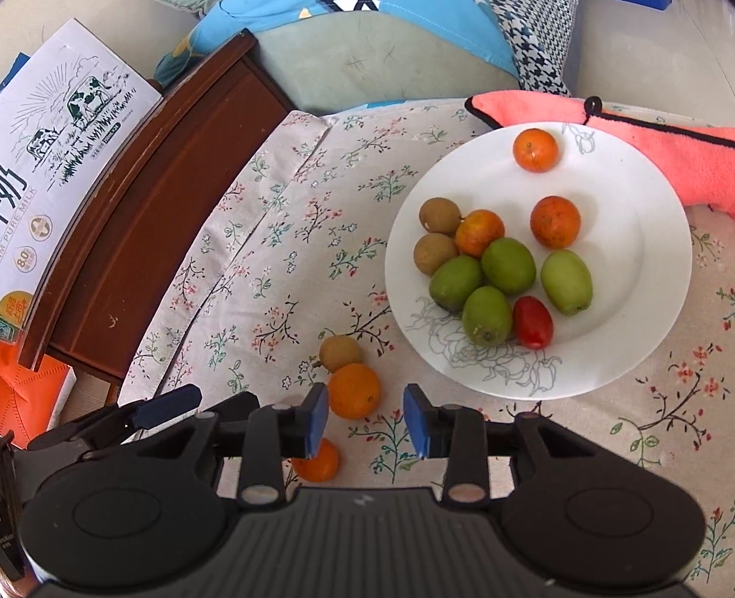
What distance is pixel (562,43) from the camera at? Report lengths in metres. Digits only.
0.477

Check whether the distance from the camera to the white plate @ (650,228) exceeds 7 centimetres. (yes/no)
Yes

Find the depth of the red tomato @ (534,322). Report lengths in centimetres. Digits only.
16.2

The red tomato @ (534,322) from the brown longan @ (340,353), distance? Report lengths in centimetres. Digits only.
11.6

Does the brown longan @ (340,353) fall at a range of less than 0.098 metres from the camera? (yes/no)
No

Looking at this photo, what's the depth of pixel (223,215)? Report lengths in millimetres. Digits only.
382

